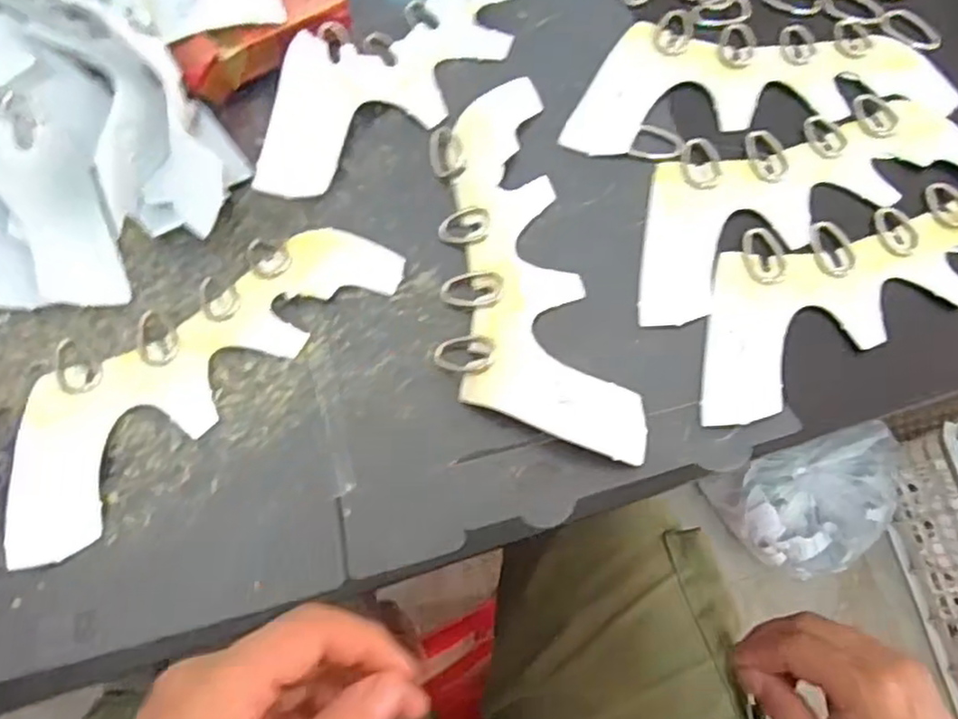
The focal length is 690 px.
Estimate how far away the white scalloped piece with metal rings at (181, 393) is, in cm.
34.1
